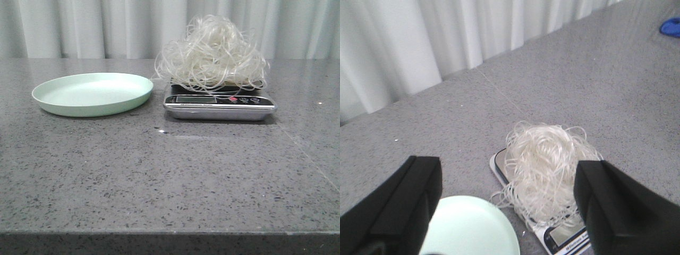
i need the depth for the spot at (638, 103)
[centimetres]
Answer: 59.4 centimeters.
dist the vermicelli at pixel (547, 172) to the spot at (635, 46)? [centimetres]
Answer: 55.0 centimeters.
Report the point-to-point distance between the spot at (641, 25) and the plate at pixel (470, 228). [centimetres]
Answer: 78.4 centimeters.
Need depth of the plate at pixel (470, 228) from the camera. [centimetres]
Answer: 41.0 centimeters.
How far into the scene is the spot at (577, 88), counting from the camera? [centimetres]
Answer: 63.4 centimeters.
Report the point-to-point distance between the spot at (577, 88) and the spot at (391, 134). [centimetres]
Answer: 43.2 centimeters.
